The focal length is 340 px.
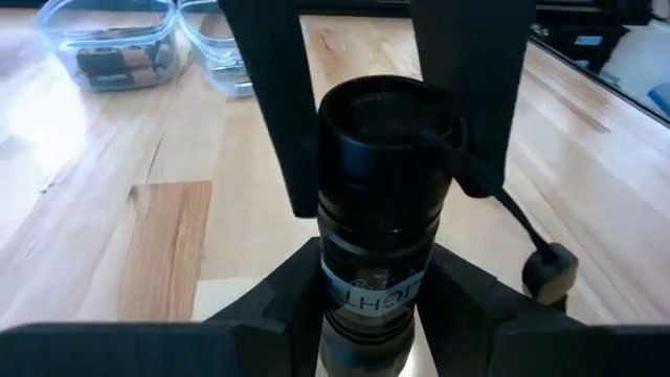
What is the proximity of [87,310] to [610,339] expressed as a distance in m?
0.176

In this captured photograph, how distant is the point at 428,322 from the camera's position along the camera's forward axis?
0.293 feet

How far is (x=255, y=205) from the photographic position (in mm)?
193

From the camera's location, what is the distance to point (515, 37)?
6.1 cm

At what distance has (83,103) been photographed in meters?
0.265

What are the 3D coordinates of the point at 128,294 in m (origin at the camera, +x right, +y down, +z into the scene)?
(-0.093, 0.046, 0.149)

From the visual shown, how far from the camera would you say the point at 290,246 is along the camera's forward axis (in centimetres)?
17.3

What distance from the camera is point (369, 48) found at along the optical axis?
0.382 m

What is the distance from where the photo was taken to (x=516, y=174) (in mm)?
228

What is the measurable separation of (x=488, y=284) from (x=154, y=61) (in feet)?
1.014

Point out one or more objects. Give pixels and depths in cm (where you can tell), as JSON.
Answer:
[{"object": "clear container", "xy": [63, 21]}, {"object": "black flashlight", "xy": [382, 199], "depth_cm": 6.3}]

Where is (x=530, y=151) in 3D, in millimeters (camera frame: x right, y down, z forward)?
(142, -29, 249)

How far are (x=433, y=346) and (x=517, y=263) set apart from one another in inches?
4.35

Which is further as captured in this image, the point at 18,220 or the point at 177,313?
the point at 18,220

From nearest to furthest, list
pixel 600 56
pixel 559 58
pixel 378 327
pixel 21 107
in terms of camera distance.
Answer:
pixel 378 327 → pixel 21 107 → pixel 559 58 → pixel 600 56

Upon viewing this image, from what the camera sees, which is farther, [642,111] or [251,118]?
[642,111]

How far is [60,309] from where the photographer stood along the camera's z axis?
0.142 m

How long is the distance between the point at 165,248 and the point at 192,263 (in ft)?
0.057
